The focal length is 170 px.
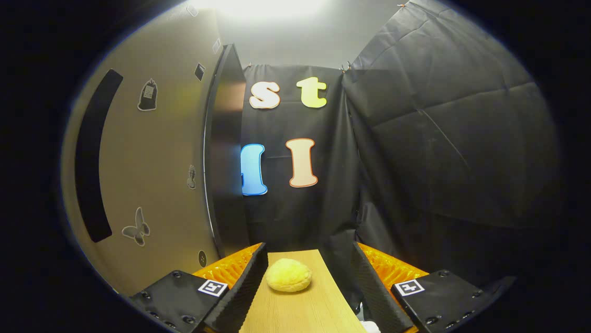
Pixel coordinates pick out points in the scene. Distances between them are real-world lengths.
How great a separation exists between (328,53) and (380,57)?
684mm

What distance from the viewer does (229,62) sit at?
15.97 inches

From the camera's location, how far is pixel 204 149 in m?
0.349

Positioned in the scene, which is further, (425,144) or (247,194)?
(247,194)

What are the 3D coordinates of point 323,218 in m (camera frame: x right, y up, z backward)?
(0.175, -0.381, -1.022)

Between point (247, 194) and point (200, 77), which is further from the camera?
point (247, 194)

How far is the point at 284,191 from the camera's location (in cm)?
98.7

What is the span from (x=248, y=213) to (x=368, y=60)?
1.216 m

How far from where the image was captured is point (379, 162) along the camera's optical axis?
0.761m

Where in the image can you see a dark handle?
[95,156]

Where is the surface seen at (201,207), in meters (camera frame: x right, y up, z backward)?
(-0.214, -0.102, -0.327)

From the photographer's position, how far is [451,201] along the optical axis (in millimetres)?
322

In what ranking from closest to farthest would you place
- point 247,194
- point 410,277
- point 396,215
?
point 410,277 → point 396,215 → point 247,194

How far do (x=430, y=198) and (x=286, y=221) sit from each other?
807 mm

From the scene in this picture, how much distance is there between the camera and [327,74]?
3.555 feet

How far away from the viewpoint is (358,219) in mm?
959

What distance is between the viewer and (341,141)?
104.4 cm

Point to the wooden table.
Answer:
(298,318)

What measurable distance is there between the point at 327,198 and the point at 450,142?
2.671 feet
